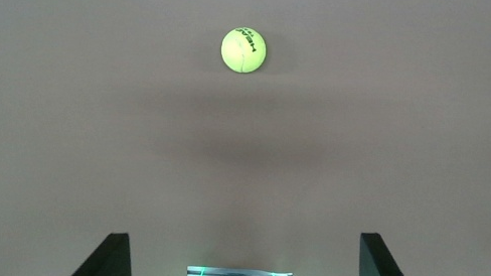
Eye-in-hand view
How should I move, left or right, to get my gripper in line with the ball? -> left
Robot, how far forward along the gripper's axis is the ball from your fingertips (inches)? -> 15.9
